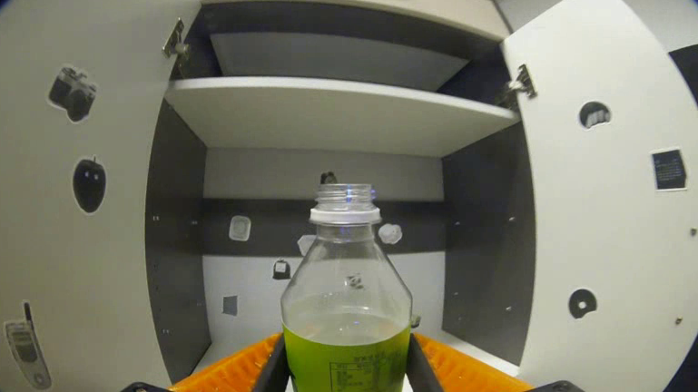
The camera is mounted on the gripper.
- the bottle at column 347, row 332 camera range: 0.094 m.
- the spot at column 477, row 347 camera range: 0.420 m.
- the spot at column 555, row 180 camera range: 0.292 m.
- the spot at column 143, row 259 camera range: 0.210 m.
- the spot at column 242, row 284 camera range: 0.470 m.
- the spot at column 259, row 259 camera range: 0.484 m.
